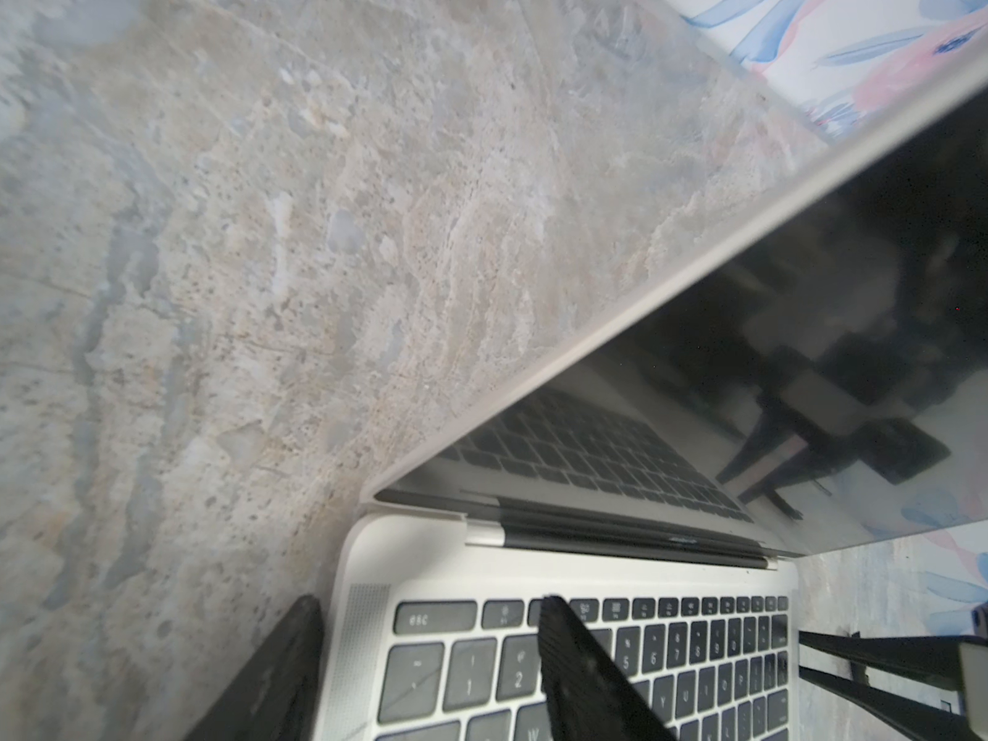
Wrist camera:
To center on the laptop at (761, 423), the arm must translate right.
